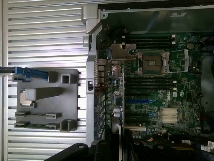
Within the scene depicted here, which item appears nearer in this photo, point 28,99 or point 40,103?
point 28,99

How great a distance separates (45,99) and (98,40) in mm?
280

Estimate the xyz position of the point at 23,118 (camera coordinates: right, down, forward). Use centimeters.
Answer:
(-28.9, 12.5, 45.2)

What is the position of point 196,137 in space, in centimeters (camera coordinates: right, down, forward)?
(26.8, 16.6, 38.9)

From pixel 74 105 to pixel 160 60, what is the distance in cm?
31.0

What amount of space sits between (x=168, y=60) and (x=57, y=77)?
0.360 metres

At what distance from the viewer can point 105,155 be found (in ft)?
0.259

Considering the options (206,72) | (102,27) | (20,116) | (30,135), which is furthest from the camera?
(30,135)

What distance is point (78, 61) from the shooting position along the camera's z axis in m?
0.450

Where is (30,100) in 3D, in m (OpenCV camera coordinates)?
(-0.256, 0.064, 0.441)

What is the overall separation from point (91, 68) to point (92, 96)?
0.057 meters

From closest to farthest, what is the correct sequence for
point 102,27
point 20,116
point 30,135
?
1. point 102,27
2. point 20,116
3. point 30,135

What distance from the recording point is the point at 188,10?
0.270 metres

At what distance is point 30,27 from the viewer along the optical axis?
468 millimetres

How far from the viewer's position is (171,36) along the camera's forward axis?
389mm

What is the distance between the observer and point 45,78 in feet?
1.370

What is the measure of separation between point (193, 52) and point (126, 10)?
0.262m

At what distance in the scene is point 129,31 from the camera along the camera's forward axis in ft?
1.307

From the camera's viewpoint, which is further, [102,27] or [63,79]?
[63,79]

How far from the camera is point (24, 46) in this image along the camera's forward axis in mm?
473

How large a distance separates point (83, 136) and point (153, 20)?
0.406 metres

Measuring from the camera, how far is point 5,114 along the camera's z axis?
47.2cm

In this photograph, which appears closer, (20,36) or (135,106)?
(135,106)
